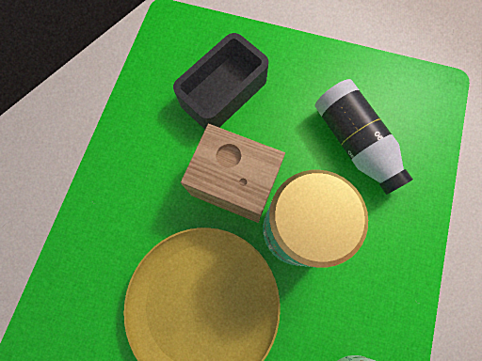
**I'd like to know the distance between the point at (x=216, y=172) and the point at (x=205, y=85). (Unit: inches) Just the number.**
5.4

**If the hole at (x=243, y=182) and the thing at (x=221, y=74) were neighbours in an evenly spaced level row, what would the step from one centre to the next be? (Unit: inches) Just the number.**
5.2

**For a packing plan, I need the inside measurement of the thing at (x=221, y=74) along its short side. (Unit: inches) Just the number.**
1.8

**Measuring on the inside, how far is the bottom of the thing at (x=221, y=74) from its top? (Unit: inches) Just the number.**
1.1

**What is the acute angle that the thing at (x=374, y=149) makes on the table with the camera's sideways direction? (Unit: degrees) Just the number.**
61

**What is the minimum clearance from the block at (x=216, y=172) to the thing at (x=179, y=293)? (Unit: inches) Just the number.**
0.9

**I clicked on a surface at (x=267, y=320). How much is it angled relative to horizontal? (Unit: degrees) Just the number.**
33

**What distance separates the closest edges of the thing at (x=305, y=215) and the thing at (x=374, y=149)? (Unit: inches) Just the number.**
2.1

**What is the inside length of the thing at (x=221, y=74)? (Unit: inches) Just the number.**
3.4

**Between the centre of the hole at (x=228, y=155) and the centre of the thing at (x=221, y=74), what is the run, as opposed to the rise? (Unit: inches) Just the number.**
4.1

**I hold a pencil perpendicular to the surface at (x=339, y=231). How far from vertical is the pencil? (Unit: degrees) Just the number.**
0

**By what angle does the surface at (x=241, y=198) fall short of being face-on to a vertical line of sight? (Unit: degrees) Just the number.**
0

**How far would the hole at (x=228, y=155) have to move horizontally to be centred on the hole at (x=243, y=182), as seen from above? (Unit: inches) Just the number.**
1.1

